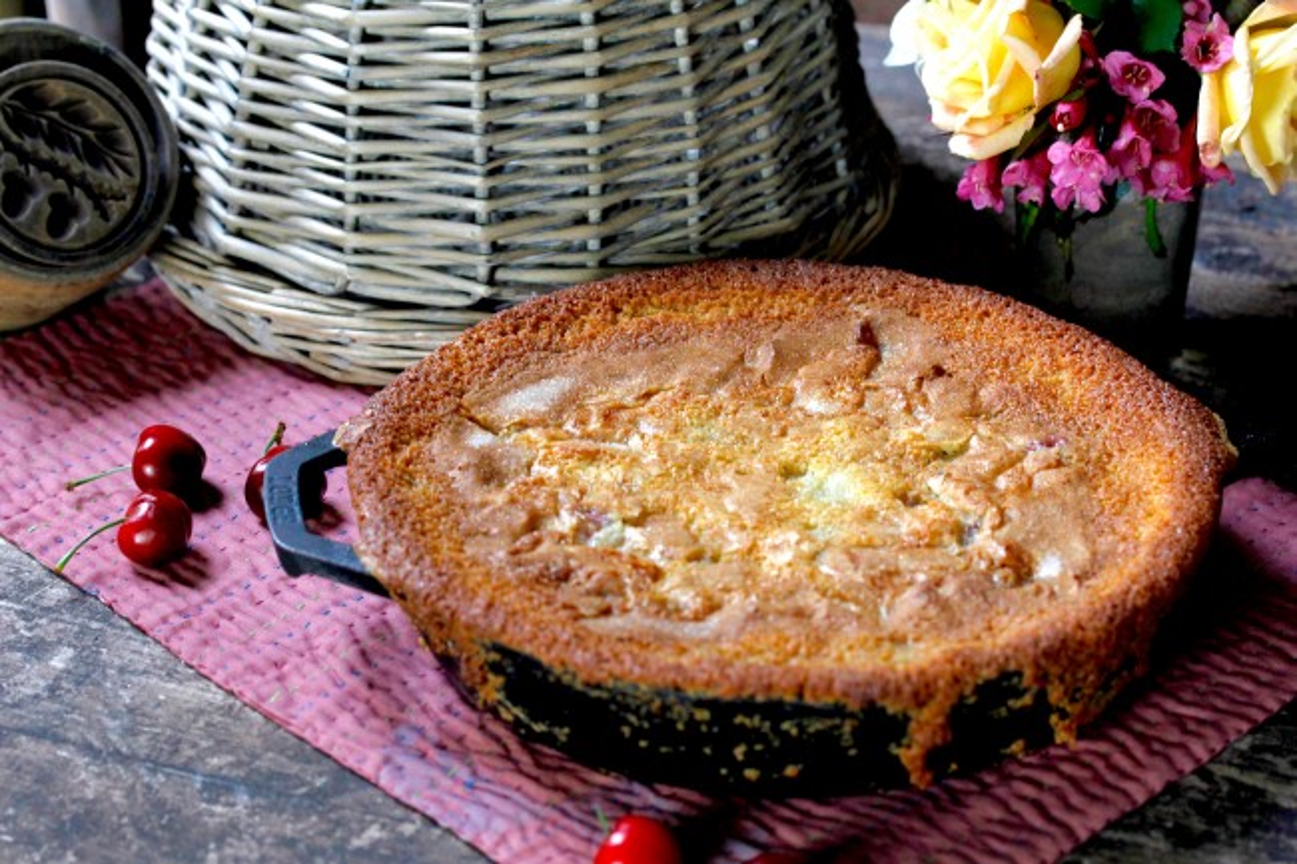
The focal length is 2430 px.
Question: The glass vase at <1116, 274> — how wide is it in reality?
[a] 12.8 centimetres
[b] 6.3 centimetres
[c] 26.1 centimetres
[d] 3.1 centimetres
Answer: [b] 6.3 centimetres

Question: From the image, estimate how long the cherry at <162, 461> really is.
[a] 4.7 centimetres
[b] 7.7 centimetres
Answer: [a] 4.7 centimetres

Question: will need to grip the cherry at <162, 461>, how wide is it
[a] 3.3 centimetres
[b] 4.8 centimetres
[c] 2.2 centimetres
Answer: [c] 2.2 centimetres

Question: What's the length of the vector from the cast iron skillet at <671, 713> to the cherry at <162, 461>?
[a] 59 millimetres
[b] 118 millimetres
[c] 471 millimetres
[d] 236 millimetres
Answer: [d] 236 millimetres

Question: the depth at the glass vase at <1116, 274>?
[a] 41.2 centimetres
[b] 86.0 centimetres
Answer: [b] 86.0 centimetres

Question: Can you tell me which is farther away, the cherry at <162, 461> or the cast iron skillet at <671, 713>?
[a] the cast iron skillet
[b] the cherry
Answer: [b] the cherry

